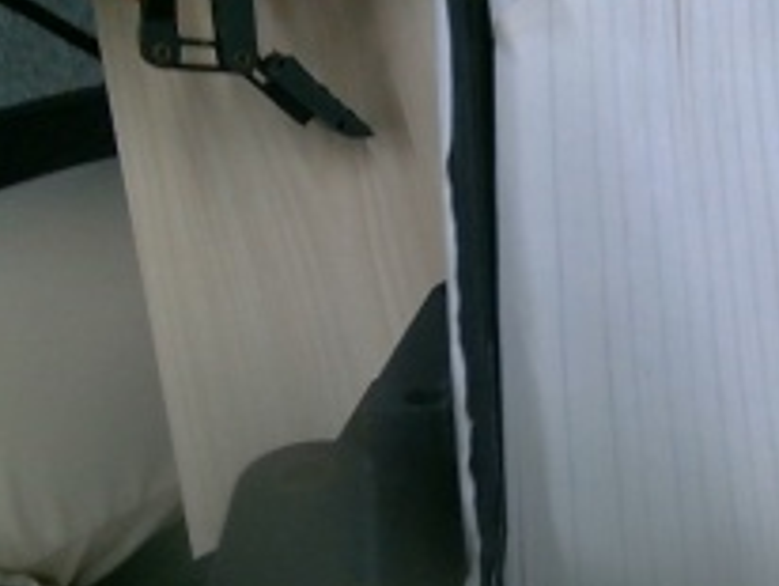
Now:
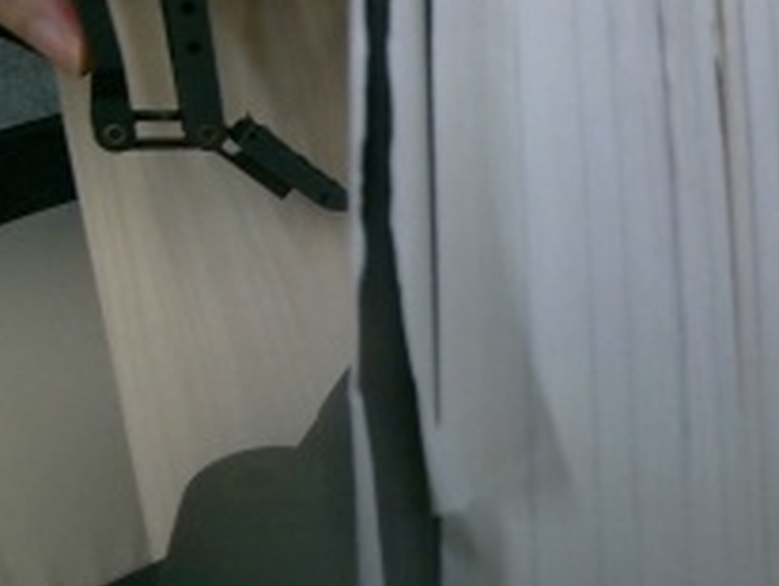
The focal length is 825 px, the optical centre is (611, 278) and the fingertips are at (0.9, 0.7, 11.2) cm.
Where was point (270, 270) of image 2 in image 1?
[290, 198]
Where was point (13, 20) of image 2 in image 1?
out of view
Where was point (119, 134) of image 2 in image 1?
[165, 52]
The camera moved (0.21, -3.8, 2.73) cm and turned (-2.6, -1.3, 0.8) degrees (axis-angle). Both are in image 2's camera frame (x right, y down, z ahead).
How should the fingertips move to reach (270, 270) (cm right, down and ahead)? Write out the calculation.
Match in image 1: (290, 198)
Lens distortion: small
With the camera's turn undone = (290, 198) rotated by (2.6, 1.3, -0.8) degrees = (308, 165)
Shift in y = 165 - 270 = -105 px
Pixels from centre = 165 - 278 = -113 px
Depth = (focal length * move down - pixels from centre * move ahead) / shift = (825 * (-3.8) - (-113) * 2.73) / (-105) = (-3135 - (-308.49)) / (-105) = -2826.51 / (-105) = 26.9 cm
Right of the camera = (x - centre x) * depth / focal length = (270 - 611) * 26.9 / 825 = -11.1 cm
Down from the camera = (y - centre y) * depth / focal length = (270 - 278) * 26.9 / 825 = -0.3 cm
Offset = (right, down, depth) - fingertips = (-11.1, -0.3, 26.9) - (0.9, 0.7, 11.2) = (-12.0, -1.0, 15.7) cm
Between the fingers? no
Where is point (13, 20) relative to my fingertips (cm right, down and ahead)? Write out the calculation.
Match in image 1: out of view, so can't triangulate
Depth ≈ 20.3 cm
Right of the camera ≈ -14.9 cm
Down from the camera ≈ -6.4 cm
Offset = (right, down, depth) - fingertips = (-14.9, -6.4, 20.3) - (0.9, 0.7, 11.2) = (-15.8, -7.1, 9.1) cm
Between the fingers? no
